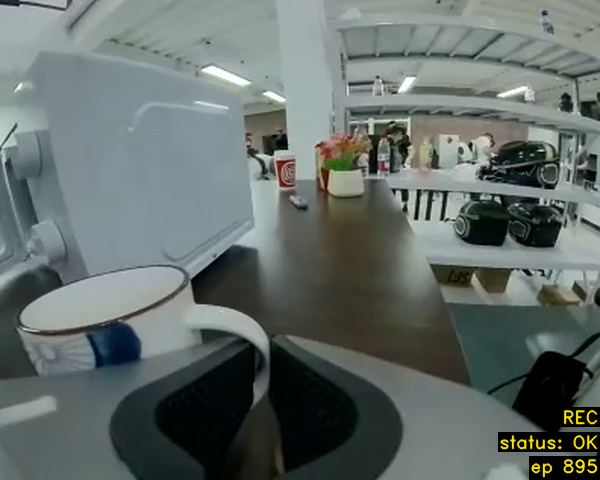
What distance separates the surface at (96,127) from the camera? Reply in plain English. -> Seen from the camera, the surface at (96,127) lies at a depth of 12.0 cm.
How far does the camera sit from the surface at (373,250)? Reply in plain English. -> The camera is separated from the surface at (373,250) by 34.2 cm.
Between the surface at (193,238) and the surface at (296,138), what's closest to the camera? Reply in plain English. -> Depth-wise, of the surface at (193,238) and the surface at (296,138), the nearer is the surface at (193,238).
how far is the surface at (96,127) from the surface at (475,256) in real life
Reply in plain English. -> The real-world distance between the surface at (475,256) and the surface at (96,127) is approximately 158.2 cm.
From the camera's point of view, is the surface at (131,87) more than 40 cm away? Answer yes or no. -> no
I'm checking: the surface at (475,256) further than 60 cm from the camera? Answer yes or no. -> yes
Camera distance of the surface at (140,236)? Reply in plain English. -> From where the picture was taken, the surface at (140,236) is about 17.5 cm away.
